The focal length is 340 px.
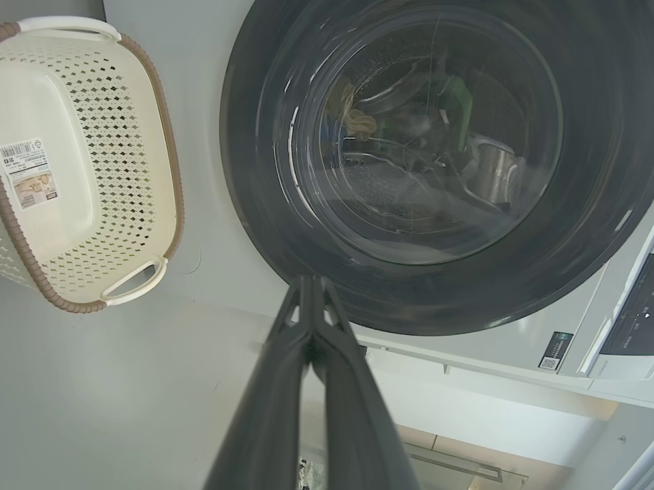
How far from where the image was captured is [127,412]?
66.4 cm

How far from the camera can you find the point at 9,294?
413 millimetres

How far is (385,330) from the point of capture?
47.4 cm

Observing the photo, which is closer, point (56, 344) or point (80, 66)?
point (80, 66)

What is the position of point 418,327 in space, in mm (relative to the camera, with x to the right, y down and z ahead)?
(125, 113, 461)

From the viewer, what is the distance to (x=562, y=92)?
0.351 meters

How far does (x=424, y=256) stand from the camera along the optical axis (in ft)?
1.542

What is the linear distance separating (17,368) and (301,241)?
1.431 feet

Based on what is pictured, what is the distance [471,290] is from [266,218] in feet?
0.937

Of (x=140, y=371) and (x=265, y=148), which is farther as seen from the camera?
(x=140, y=371)

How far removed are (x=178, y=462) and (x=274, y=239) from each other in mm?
802

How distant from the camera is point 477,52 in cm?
37.0

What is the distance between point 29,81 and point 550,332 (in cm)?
73.9

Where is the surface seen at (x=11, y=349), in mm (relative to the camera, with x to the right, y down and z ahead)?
(-430, 144, 419)

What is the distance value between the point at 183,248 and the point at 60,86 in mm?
273

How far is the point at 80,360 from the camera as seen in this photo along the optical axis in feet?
1.762

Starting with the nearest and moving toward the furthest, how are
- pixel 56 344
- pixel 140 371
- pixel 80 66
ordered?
pixel 80 66, pixel 56 344, pixel 140 371

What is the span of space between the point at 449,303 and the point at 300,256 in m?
0.209

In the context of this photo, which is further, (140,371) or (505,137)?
(140,371)

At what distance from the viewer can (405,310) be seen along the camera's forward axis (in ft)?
1.507

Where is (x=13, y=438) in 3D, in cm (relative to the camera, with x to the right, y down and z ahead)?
(-44.0, 27.4, 42.7)

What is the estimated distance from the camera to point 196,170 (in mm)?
477

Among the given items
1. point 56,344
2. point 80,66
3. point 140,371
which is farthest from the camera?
point 140,371
